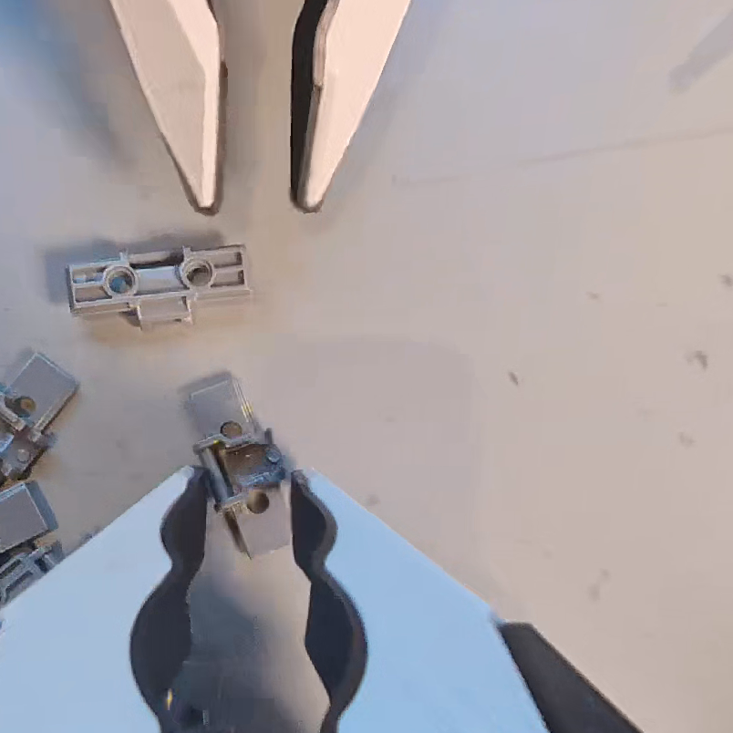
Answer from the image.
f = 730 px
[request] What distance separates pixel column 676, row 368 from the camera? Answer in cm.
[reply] 18.2 cm.
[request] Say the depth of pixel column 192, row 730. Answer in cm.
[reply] 12.8 cm.
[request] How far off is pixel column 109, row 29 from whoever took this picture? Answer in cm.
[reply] 18.1 cm.
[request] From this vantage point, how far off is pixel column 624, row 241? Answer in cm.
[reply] 18.9 cm.
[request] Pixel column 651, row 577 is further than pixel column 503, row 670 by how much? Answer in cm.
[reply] 8.0 cm.
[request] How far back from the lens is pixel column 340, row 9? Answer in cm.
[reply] 13.6 cm.
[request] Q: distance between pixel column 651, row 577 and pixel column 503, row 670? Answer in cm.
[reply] 9.2 cm.
